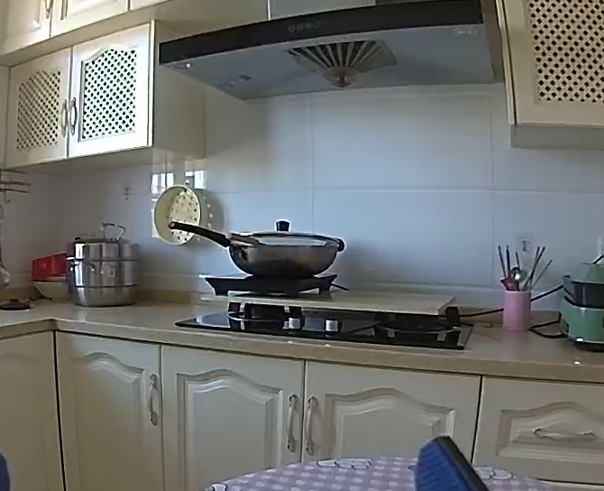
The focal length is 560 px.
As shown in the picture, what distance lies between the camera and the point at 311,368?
126.5 cm

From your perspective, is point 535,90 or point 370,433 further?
point 535,90

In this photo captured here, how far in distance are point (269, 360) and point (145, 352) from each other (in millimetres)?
372

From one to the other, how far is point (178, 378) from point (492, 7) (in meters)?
1.40

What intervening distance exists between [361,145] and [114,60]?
908 mm

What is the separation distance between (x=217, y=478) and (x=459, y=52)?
1307 millimetres

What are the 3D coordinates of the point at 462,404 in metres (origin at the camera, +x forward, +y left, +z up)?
(1.136, -0.356, -0.333)

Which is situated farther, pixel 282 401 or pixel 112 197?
pixel 112 197

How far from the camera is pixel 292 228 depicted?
75.08 inches

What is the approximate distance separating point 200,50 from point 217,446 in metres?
1.07

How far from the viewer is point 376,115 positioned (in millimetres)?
1804

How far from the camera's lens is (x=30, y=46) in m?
1.84

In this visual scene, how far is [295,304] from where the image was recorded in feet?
4.60

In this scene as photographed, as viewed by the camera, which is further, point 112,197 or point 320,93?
point 112,197

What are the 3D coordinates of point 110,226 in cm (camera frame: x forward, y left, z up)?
(195.3, 69.6, 7.4)

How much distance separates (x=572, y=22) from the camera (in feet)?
4.18

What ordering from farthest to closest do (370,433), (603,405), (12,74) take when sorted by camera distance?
(12,74)
(370,433)
(603,405)

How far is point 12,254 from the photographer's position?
2043 millimetres

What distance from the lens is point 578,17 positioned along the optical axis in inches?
49.88

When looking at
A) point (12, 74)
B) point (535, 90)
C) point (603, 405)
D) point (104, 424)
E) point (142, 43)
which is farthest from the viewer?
point (12, 74)

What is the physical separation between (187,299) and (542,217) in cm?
129.3

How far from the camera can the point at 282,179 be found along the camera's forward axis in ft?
6.32

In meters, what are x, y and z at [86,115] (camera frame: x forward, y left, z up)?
(1.868, 0.763, 0.485)
